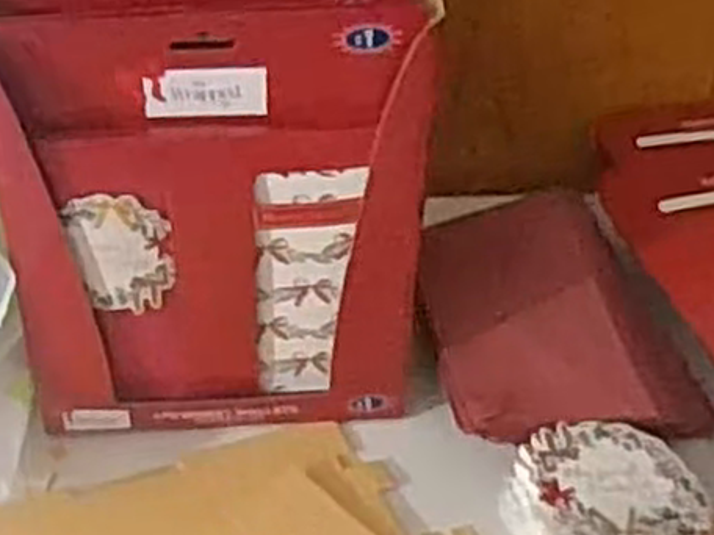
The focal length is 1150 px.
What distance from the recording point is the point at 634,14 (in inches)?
30.99

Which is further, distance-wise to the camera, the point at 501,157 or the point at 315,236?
the point at 501,157

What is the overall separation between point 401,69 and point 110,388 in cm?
23.7

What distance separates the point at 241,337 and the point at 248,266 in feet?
0.15

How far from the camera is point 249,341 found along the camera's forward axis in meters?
0.60

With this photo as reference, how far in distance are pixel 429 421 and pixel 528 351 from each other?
0.238 ft

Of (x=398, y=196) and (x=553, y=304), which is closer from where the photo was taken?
(x=398, y=196)

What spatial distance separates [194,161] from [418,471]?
211mm

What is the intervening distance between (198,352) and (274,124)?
0.14 metres

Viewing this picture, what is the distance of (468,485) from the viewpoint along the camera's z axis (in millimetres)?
615

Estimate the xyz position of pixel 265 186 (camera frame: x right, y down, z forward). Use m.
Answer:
(-0.043, -0.038, 0.542)

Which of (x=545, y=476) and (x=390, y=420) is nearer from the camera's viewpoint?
(x=545, y=476)

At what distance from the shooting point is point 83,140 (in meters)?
0.52

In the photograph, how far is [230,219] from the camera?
550mm

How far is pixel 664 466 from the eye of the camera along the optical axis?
548 mm

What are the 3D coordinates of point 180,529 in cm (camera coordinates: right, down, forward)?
(-9.0, 13.5, 58.2)

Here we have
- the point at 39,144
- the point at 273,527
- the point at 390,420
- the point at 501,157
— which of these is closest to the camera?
the point at 39,144

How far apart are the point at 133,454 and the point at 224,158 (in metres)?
0.19

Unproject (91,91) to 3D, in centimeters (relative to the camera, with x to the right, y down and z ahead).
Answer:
(-12.1, -8.0, 51.9)

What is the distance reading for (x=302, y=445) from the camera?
0.62 meters

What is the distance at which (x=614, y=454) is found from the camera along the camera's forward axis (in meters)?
0.55

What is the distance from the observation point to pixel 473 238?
2.217 ft

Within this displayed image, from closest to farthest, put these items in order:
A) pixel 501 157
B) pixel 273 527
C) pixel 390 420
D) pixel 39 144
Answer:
pixel 39 144
pixel 273 527
pixel 390 420
pixel 501 157
